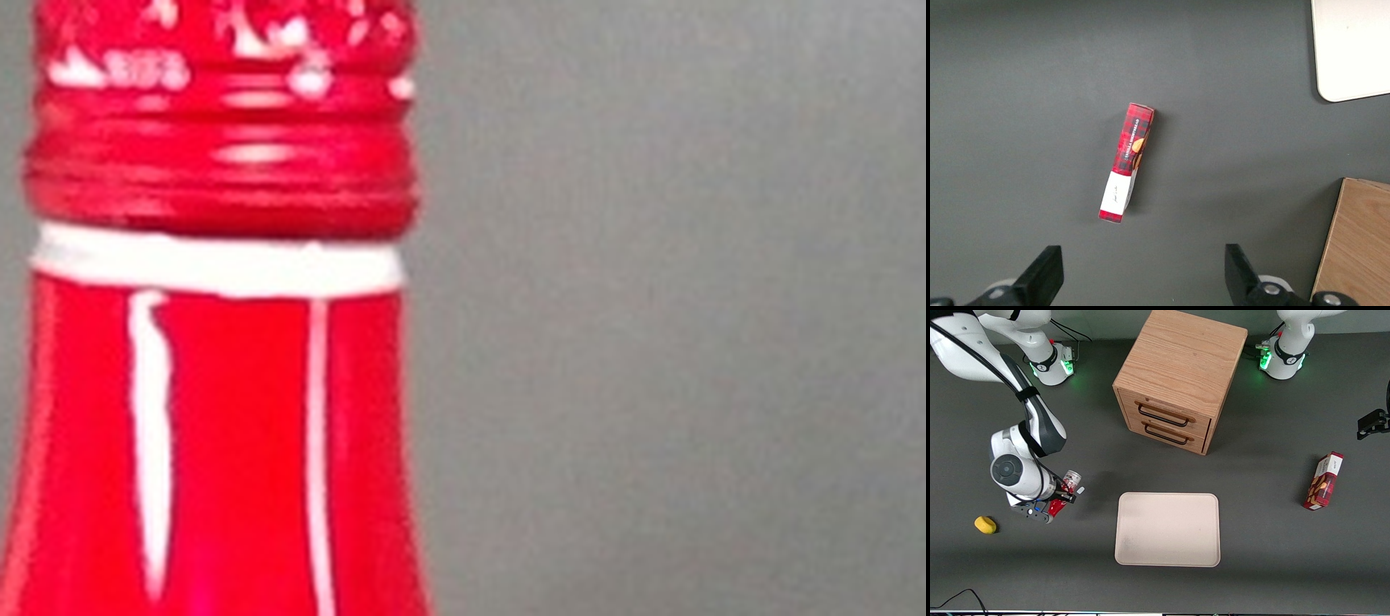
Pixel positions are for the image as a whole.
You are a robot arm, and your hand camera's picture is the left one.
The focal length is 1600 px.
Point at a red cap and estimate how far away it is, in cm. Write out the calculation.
Position in the image: (225, 76)
Opposite edges: (34, 82), (409, 102)
Apparent size = sqrt((409 - 34)^2 + (102 - 82)^2) = 376 px
Physical size ≈ 2.6 cm
Depth = focal length * physical size / apparent size = 1600 * 2.6 / 376 = 11.1 cm
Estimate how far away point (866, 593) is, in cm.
29.5
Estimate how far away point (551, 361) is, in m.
0.285
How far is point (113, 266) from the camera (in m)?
0.106
